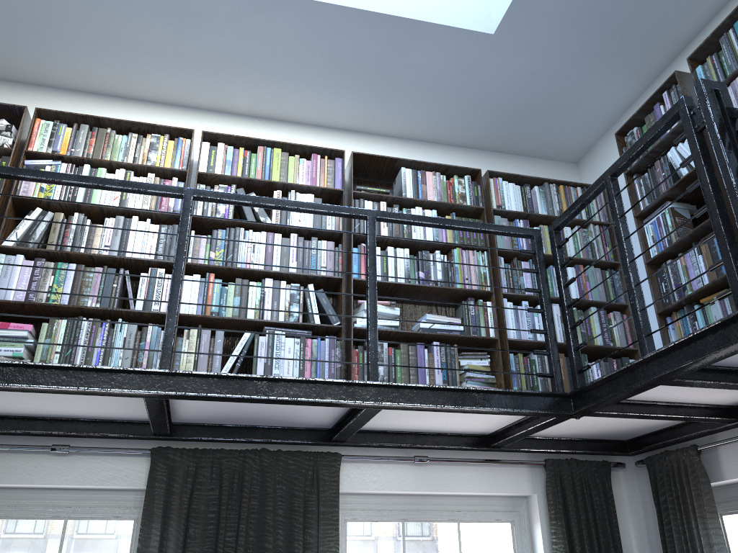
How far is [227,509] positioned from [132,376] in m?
1.02

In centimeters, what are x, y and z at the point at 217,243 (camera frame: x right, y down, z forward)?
(-82, -4, 347)

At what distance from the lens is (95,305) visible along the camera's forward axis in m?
3.17

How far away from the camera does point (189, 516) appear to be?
298 centimetres

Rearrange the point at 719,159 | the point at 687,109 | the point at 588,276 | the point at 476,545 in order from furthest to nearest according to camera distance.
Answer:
1. the point at 588,276
2. the point at 476,545
3. the point at 687,109
4. the point at 719,159

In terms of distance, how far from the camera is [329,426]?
3.32 metres

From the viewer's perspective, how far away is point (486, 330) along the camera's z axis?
3.64m

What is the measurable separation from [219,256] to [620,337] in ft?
7.89

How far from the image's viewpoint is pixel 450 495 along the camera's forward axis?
3563 millimetres

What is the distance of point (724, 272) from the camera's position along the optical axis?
9.57 ft

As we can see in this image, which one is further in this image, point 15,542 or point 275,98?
point 275,98

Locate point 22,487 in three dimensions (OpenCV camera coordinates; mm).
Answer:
(-1653, 1128, 3048)

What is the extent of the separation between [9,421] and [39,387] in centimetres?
96

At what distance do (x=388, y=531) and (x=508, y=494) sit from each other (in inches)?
27.6

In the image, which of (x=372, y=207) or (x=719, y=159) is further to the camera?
(x=372, y=207)

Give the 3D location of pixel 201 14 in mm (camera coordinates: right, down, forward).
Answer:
(-906, -1278, 3452)

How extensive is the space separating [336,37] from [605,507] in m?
3.00

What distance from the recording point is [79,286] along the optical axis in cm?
319

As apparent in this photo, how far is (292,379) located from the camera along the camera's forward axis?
2.54 m

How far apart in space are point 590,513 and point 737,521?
2.30ft

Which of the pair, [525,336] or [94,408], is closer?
[94,408]

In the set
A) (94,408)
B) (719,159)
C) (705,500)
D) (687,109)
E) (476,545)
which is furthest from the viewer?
(476,545)

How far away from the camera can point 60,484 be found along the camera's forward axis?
3012mm
